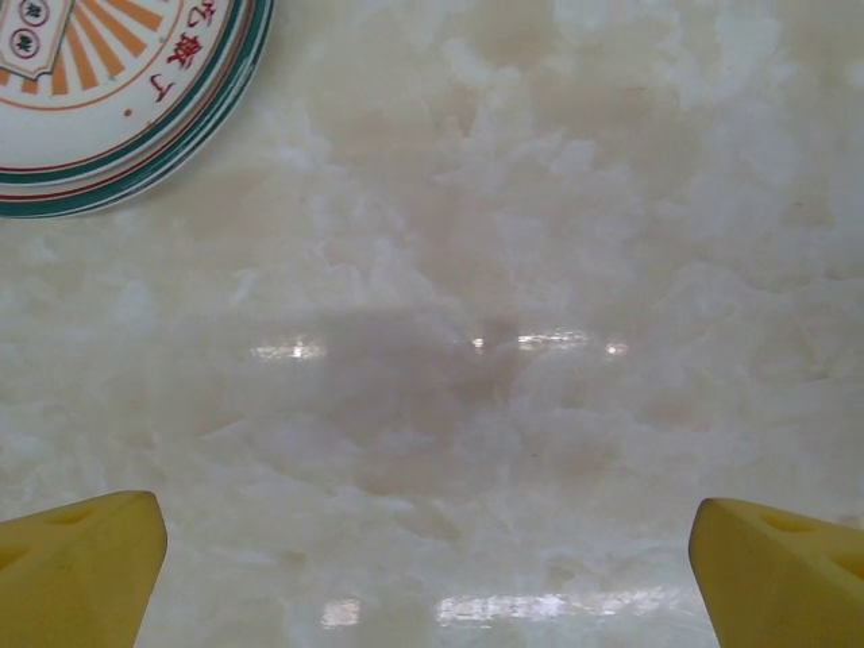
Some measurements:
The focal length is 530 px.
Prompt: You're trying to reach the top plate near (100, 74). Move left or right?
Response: Left.

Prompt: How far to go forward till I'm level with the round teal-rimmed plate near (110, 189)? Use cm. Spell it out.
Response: Thirteen centimetres.

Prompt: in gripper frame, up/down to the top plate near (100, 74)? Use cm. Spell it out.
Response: Up seven centimetres.

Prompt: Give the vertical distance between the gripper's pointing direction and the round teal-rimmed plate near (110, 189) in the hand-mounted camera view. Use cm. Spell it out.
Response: Up three centimetres.

